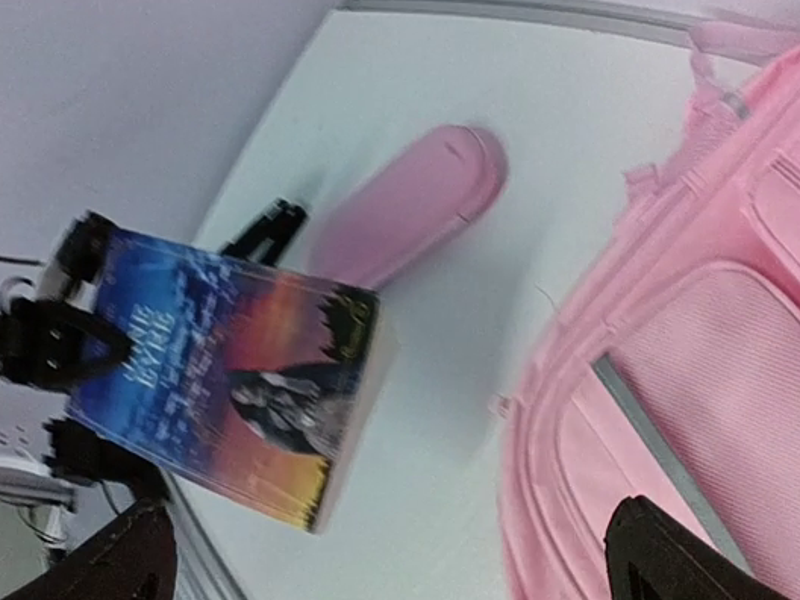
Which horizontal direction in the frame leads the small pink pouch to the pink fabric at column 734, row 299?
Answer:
right
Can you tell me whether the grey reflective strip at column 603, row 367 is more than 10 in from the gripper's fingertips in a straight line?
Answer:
No
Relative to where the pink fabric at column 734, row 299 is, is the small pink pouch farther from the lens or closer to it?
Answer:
farther
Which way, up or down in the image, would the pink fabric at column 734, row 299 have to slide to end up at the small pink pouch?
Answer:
up
